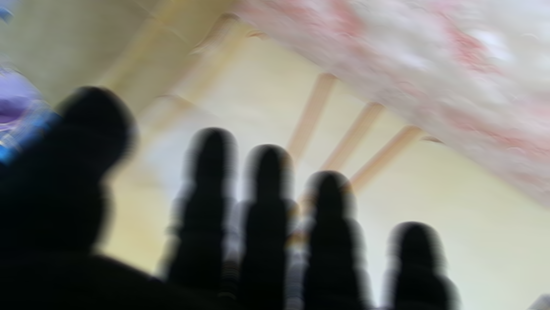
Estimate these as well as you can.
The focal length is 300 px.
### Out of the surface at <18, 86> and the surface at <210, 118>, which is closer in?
surface at <18, 86>

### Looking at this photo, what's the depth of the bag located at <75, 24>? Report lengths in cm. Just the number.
35.7

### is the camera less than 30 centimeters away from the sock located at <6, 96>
no

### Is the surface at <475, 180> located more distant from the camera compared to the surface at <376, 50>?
yes

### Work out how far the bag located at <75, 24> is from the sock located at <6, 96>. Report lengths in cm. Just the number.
17.3

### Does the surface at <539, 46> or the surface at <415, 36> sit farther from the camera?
surface at <415, 36>

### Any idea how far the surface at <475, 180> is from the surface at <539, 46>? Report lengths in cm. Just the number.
29.4

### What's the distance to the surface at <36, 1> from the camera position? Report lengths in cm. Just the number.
37.5

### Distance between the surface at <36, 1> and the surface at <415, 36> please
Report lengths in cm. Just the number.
46.0

